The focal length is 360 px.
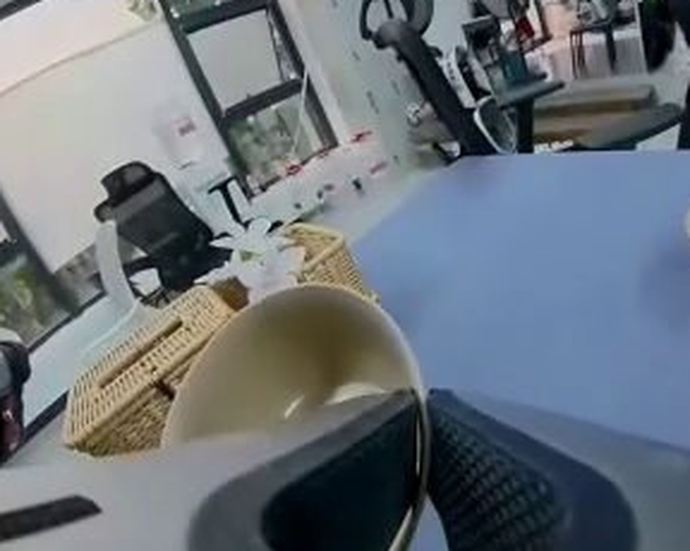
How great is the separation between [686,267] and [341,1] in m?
3.10

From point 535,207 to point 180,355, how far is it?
0.42 meters

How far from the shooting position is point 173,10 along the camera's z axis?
2447 mm

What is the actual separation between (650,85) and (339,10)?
254.9 centimetres

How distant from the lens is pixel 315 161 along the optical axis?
118.27 inches

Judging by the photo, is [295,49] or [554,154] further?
[295,49]

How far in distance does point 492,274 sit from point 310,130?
3.30 m

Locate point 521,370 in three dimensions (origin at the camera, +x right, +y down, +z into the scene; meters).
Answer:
(0.132, 0.077, 0.256)

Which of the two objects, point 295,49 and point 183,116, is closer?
point 183,116

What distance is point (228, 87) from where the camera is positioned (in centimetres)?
286.1

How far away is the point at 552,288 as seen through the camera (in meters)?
0.30

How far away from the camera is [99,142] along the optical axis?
249.7cm

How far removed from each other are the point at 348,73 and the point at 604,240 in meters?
2.91

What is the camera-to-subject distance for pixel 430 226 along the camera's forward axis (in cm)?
49.6

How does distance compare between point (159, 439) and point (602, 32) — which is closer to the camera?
point (159, 439)

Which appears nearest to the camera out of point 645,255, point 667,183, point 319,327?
point 319,327

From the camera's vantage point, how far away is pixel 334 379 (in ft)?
0.51

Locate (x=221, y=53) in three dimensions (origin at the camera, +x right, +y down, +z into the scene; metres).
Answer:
(-1.129, -1.831, 2.754)

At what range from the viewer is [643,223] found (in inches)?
11.38

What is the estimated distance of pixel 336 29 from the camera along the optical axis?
247.9 centimetres

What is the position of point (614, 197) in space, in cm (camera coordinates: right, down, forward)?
(31.4, -8.6, 34.2)

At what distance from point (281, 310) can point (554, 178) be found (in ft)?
1.49

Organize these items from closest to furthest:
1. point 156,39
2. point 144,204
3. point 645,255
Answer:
point 645,255 → point 144,204 → point 156,39
